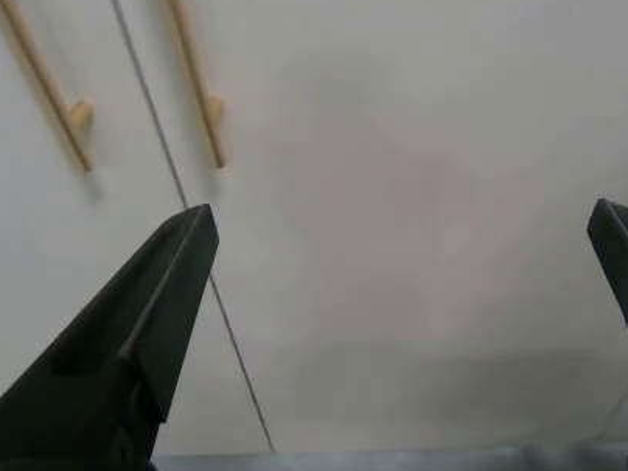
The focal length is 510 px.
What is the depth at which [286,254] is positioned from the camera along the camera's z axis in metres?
0.389

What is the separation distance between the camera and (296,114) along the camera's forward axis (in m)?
0.305

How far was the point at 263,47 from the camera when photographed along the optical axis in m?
0.277

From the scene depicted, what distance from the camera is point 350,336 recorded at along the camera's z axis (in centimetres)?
46.3

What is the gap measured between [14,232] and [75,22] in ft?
0.581

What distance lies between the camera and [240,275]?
1.343ft

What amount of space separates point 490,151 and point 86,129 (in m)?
0.249

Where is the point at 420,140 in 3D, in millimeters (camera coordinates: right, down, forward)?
(67, -59, 313)

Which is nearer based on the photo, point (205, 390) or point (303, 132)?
point (303, 132)

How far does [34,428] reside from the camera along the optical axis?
0.239ft

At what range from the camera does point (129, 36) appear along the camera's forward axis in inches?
10.95

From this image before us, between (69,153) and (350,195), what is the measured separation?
0.561ft

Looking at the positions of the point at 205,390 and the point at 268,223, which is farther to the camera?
the point at 205,390

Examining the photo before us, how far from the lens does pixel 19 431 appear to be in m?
0.073

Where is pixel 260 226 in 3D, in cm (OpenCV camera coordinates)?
(-3.7, -0.7, 37.0)

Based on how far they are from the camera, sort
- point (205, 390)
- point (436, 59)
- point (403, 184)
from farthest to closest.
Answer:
1. point (205, 390)
2. point (403, 184)
3. point (436, 59)

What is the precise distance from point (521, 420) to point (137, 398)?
1.925 feet

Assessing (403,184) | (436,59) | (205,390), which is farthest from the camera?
(205,390)

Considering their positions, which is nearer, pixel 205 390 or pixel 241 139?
pixel 241 139

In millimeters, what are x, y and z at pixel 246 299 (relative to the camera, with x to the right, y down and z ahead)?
(-55, 53, 429)

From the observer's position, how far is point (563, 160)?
0.316m

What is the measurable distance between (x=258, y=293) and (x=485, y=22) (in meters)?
0.266

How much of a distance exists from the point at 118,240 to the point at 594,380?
47.8 cm
